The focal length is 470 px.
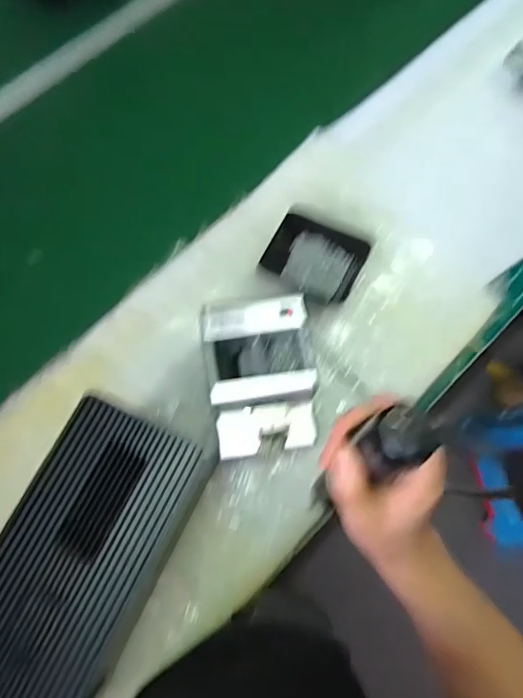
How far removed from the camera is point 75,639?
0.481 m

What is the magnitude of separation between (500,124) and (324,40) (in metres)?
0.502

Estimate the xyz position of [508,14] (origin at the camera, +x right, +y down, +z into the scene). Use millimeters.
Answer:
(460, -623, 877)

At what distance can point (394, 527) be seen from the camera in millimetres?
322

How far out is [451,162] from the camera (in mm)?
829

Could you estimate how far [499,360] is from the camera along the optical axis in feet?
5.138

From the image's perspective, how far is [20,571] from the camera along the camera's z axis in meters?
0.456

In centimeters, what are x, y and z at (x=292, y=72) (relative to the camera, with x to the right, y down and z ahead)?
(7.3, -65.8, 112.0)

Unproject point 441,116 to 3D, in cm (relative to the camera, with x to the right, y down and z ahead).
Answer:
(31.8, -41.0, 83.0)

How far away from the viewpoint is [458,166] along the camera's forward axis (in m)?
0.830

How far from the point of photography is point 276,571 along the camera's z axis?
64.3cm

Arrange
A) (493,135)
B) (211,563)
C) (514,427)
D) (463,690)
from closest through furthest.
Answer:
(463,690)
(211,563)
(493,135)
(514,427)

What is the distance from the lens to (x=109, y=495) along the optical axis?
509mm

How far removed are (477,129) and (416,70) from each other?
0.150 m

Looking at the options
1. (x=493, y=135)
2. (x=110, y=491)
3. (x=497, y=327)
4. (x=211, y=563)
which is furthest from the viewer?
(x=493, y=135)

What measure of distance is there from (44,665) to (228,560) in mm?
243

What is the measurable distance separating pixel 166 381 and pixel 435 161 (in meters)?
0.599

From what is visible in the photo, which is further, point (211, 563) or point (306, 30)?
point (306, 30)

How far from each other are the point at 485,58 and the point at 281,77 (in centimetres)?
46.3

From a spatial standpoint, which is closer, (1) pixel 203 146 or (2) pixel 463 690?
(2) pixel 463 690

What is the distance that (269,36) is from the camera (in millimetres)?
1065

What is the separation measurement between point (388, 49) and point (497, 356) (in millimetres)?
991

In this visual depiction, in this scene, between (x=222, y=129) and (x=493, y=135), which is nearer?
(x=493, y=135)
